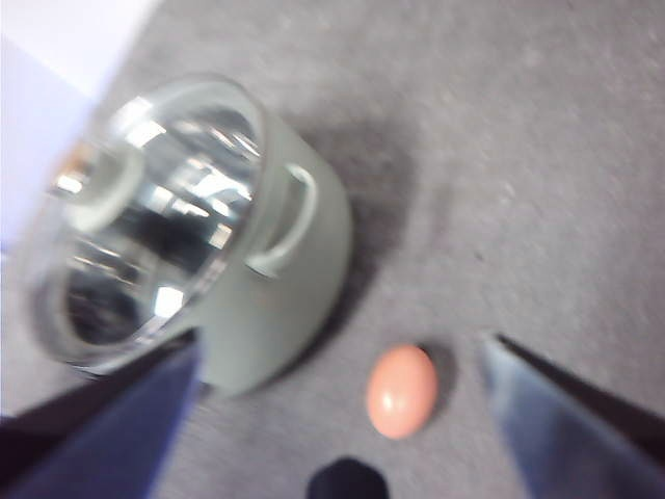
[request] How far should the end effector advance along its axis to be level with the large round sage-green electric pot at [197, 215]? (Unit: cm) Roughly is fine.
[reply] 31 centimeters
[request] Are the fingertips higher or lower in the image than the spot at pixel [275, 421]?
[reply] higher
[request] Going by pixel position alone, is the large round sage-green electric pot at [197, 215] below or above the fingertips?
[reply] above
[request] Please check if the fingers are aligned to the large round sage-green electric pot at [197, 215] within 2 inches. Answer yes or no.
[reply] no
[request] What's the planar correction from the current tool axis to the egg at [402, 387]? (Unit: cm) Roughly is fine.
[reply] 4 centimeters right / 12 centimeters down
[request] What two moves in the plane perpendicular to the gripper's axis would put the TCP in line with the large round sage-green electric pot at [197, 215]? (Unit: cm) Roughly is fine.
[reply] 14 centimeters left / 6 centimeters down
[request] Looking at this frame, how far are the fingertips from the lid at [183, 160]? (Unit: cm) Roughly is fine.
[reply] 34 centimeters
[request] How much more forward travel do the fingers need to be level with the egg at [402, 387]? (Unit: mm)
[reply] 128 millimeters
